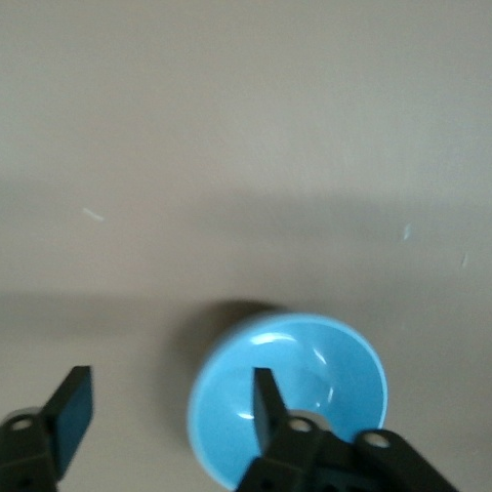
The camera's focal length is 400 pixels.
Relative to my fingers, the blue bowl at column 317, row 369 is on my right.
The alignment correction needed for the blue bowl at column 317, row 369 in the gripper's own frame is 10.3 cm right and 4.1 cm down.
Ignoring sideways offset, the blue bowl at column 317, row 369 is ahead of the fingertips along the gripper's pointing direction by 13.6 cm.
